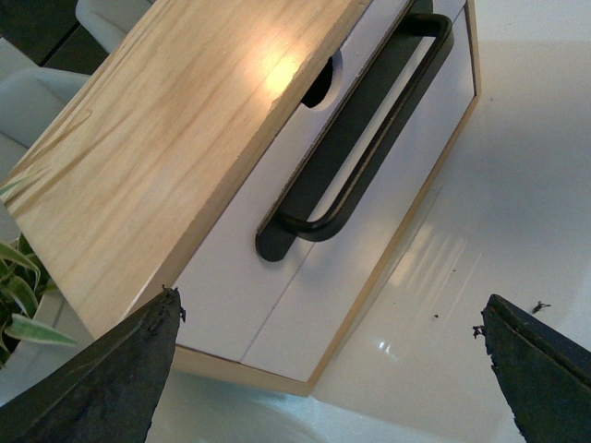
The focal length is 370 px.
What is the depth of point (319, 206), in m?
0.217
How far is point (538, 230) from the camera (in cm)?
30.3
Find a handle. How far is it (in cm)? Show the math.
Pixel: (286, 223)
Edges: (331, 122), (384, 157)
Size in pixels = sqrt((384 - 331)^2 + (157 - 122)^2) = 64 px
Real size ≈ 3.8 cm
Depth = focal length * real size / size in pixels = 370 * 3.8 / 64 = 22.0 cm
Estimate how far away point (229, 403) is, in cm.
35.3
